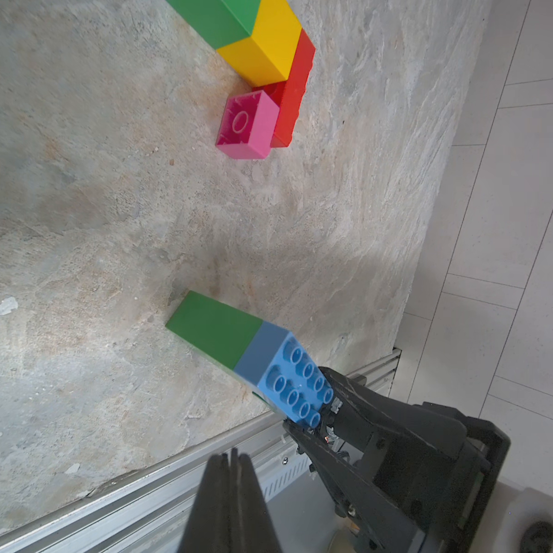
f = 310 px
Let's figure out how wide the blue lego brick @ 276,365 is. Reply in plain English.
1.2 inches, roughly.
Camera distance of the blue lego brick @ 276,365? Reply in plain English.
Somewhere near 6.0 inches.
Roughly how far is the blue lego brick @ 276,365 from the green brick @ 221,20 in the actual scene? Reply in plain English.
Close to 6.7 inches.
Please tell me the depth of the green brick @ 221,20 as seen from the camera. Reply in plain English.
6.4 inches, roughly.
